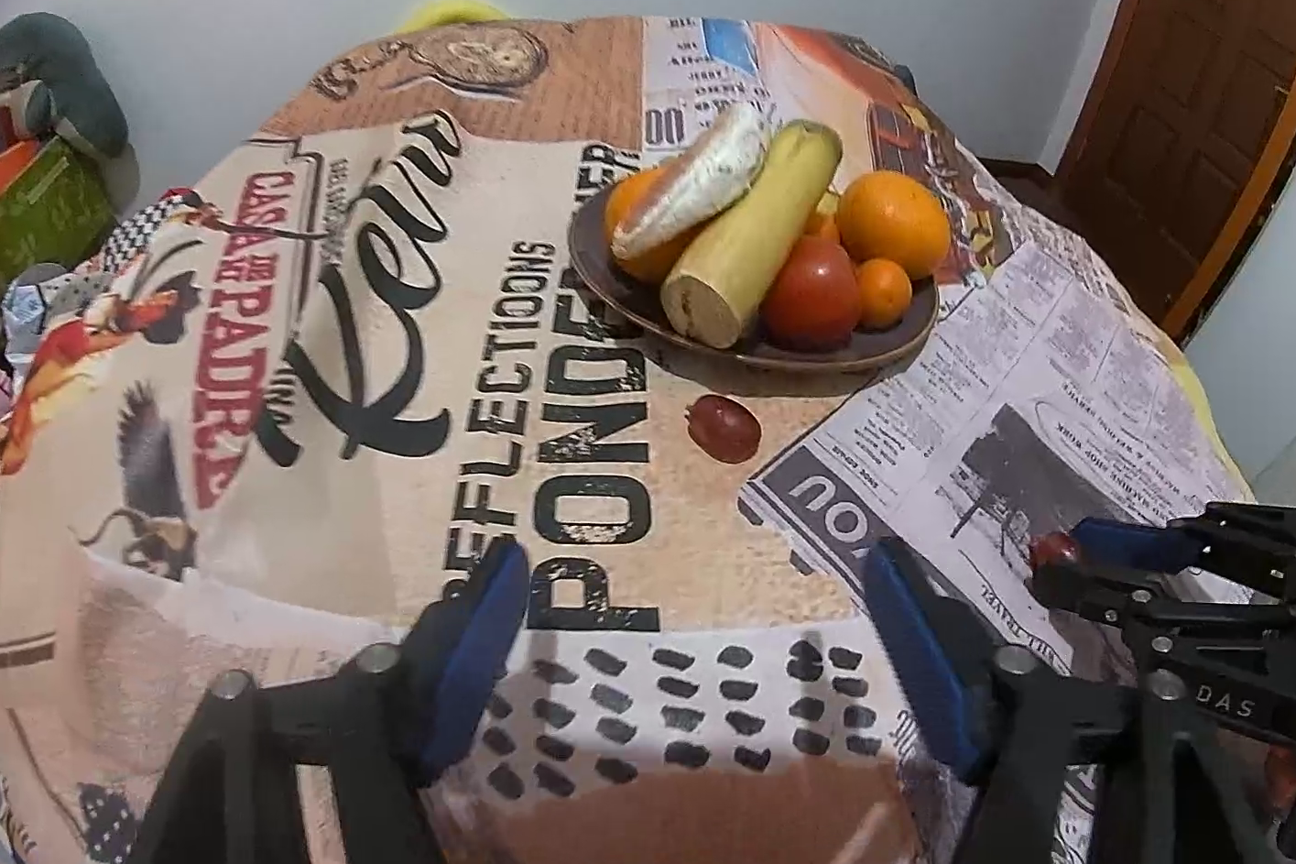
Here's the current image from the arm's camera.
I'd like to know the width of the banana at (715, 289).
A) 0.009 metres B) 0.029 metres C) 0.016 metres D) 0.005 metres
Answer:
B
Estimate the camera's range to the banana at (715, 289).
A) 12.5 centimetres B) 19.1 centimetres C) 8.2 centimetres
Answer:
B
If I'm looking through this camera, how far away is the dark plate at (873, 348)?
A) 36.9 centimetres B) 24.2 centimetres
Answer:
B
